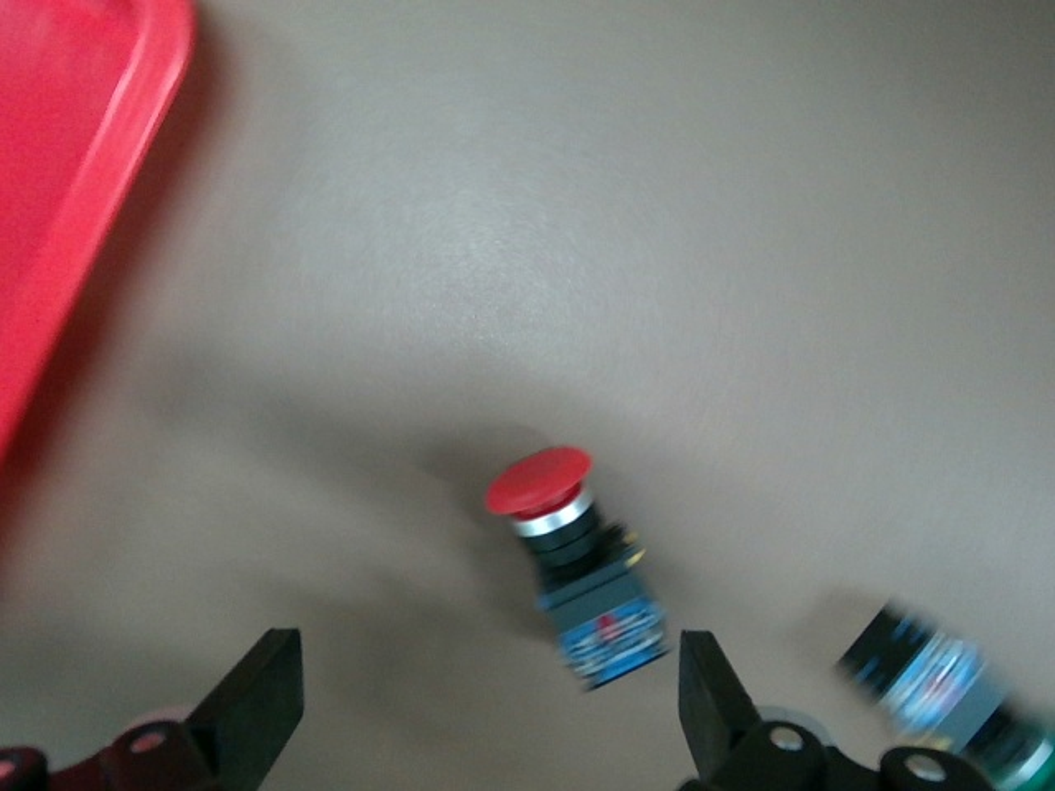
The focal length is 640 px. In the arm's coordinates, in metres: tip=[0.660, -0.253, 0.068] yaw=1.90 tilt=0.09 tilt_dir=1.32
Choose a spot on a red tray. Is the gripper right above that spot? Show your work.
Red tray: at (66, 215)
Spot straight below the gripper: (489, 541)
Error right in the image ≈ -0.122 m
Error up in the image ≈ 0.117 m
Image right, in the arm's axes = (cos(yaw), sin(yaw)) = (cos(1.90), sin(1.90)) = (-0.323, 0.946)
Image up, in the arm's axes = (-sin(yaw), cos(yaw)) = (-0.946, -0.323)
Move = error right × image right + error up × image up = -0.122 × (-0.323, 0.946) + 0.117 × (-0.946, -0.323) = (-0.071, -0.153) m
Goal = tip + move = (0.660, -0.253) + (-0.071, -0.153) = (0.589, -0.406) m
Length of the move = √((-0.071)² + (-0.153)²) = 0.169 m
Lined up (within 0.02 m)? 0.169 ≥ 0.02, so no
